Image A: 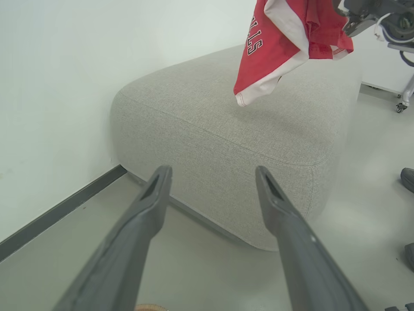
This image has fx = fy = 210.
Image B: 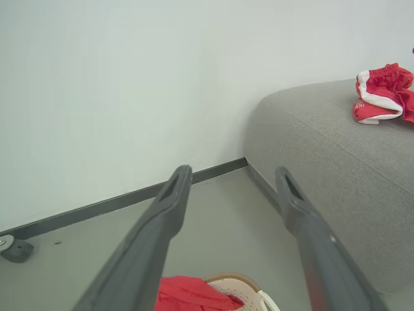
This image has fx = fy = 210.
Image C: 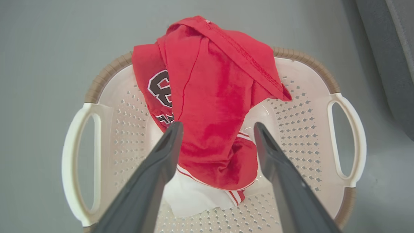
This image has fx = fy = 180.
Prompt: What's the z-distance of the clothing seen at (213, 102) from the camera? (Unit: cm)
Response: 23.4

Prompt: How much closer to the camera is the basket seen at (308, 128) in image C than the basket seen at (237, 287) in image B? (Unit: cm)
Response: 13.0

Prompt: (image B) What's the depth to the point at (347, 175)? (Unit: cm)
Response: 38.4

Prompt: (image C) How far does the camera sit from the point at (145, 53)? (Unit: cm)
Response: 21.3

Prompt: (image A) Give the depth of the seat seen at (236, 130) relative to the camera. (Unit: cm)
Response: 41.4

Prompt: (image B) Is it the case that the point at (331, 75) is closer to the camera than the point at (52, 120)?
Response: no

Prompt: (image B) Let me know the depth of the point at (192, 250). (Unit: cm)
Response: 57.4

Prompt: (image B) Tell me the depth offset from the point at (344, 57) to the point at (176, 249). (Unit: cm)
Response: -16.0

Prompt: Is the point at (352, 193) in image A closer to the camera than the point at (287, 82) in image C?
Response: no

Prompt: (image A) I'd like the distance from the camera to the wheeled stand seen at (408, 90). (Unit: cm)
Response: 133.3

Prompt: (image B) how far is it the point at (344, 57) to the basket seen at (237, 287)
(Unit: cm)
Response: 85.0

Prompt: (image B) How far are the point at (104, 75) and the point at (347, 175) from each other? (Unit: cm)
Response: 54.9

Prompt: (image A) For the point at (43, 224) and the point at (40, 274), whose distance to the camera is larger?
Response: point at (43, 224)

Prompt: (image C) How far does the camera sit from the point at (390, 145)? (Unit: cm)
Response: 40.0

